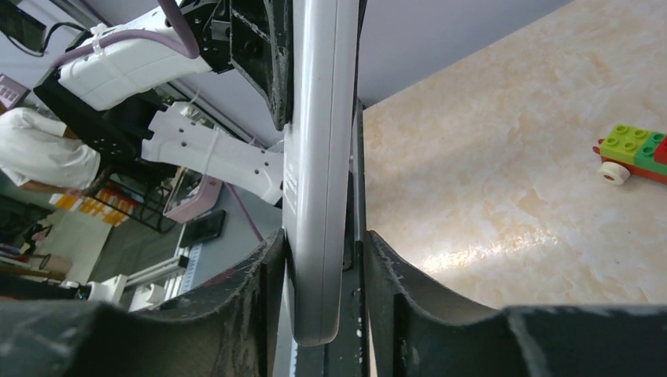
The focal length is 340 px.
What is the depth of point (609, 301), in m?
0.33
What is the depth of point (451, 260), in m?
0.45
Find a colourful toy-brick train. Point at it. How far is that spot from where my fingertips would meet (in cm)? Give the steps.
Where the fingertips would meet: pixel (324, 237), depth ≈ 14.9 cm
Colourful toy-brick train: pixel (631, 151), depth ≈ 33.9 cm
Ahead = object depth − fingertip depth = 33.9 − 14.9 = 19.0 cm
Right of the fingertips ≈ 30.4 cm
Down from the fingertips ≈ -6.1 cm
Distance = √(ahead² + right² + down²) = √(19.0² + 30.4² + (-6.1)²) = 36.4 cm
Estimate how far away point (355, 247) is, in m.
0.56
